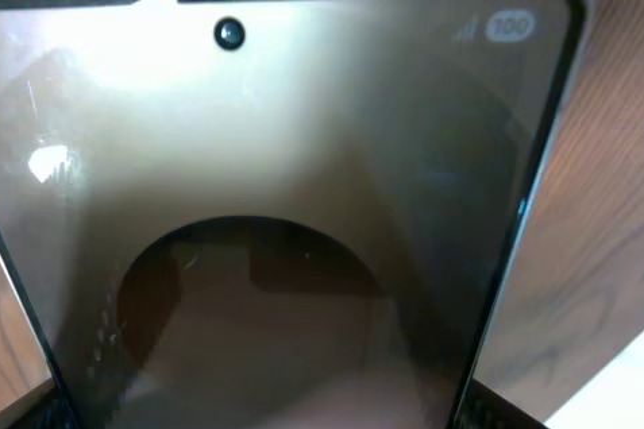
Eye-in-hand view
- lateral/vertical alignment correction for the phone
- 0.2 cm to the left, 5.4 cm up.
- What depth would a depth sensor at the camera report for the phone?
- About 6.4 cm.
